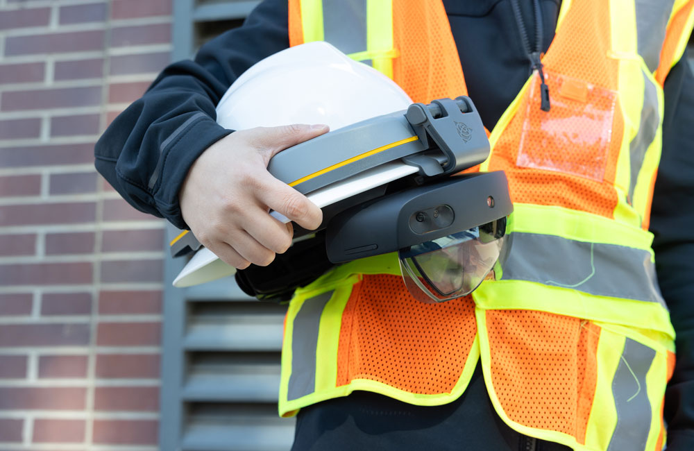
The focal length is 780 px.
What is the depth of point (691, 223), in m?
0.899
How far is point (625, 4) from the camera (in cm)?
86.3
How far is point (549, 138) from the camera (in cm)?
78.7
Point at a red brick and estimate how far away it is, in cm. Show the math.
Position in the image: (55, 43)
Endpoints: (5, 46), (103, 39)
Span in pixels = √((103 - 5)² + (46 - 39)²) = 98 px
Physical span ≈ 19.2 cm
Distance from the camera = focal length · physical span / span in pixels = 780 · 19.2 / 98 = 152.8 cm
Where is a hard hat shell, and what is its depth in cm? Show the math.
Position in the image: (298, 102)
Endpoints: (173, 283), (346, 56)
Span in pixels = √((346 - 173)² + (283 - 56)²) = 285 px
Physical span ≈ 27.5 cm
Distance from the camera = focal length · physical span / span in pixels = 780 · 27.5 / 285 = 75.3 cm
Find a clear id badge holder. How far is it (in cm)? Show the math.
Position in the image: (568, 128)
Endpoints: (558, 171), (579, 79)
Span in pixels = √((579 - 558)² + (171 - 79)²) = 94 px
Physical span ≈ 9.5 cm
Distance from the camera = focal length · physical span / span in pixels = 780 · 9.5 / 94 = 78.8 cm
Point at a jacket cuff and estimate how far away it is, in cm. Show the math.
Position in the image: (182, 164)
Endpoints: (162, 214), (207, 116)
Span in pixels = √((207 - 162)² + (214 - 116)²) = 108 px
Physical span ≈ 9.5 cm
Distance from the camera = focal length · physical span / span in pixels = 780 · 9.5 / 108 = 68.6 cm
